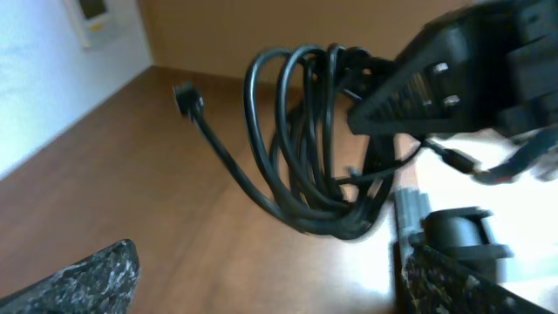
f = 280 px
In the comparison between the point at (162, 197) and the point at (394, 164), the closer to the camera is the point at (394, 164).
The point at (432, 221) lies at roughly 13.2 inches from the camera.
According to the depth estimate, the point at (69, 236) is 17.9 inches from the camera.
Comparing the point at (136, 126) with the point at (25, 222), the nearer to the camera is the point at (25, 222).
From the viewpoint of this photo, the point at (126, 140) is 25.1 inches away.
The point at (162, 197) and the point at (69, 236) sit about 6.0 inches from each other.
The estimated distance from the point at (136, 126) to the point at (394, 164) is 25.6 inches.
